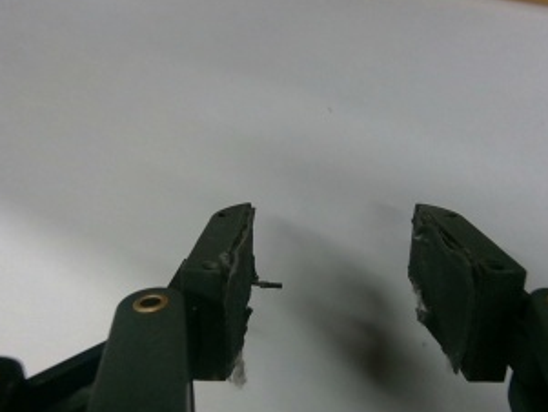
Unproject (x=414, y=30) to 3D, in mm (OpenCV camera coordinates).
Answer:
(61, -76, 169)

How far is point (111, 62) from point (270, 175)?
0.104 meters

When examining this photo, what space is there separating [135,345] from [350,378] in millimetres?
73

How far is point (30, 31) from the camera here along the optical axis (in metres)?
0.216

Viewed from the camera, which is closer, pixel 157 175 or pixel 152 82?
pixel 157 175

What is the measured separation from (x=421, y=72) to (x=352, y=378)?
0.120 m

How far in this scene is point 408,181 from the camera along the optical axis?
13.7 centimetres

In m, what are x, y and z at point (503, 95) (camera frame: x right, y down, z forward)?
(0.088, -0.042, 0.146)

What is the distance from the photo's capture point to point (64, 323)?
0.137 meters

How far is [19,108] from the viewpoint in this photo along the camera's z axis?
0.190 metres

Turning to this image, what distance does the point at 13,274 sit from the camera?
14.9 cm

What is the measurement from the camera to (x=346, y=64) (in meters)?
0.166

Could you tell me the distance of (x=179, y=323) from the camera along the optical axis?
0.217 ft

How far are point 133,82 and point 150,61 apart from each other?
0.046 ft

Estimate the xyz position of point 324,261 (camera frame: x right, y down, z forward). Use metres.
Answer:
(0.017, 0.018, 0.130)

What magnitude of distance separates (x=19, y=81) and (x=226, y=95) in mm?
109

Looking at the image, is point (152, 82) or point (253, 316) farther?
point (152, 82)

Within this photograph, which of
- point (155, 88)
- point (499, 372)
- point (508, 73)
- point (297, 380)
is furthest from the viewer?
point (155, 88)

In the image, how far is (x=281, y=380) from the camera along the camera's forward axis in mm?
116

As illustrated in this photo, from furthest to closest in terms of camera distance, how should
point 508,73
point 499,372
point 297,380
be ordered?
point 508,73
point 297,380
point 499,372

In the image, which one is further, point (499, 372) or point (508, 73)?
point (508, 73)

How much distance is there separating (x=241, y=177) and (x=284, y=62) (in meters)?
0.059

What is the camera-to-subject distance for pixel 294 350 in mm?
119
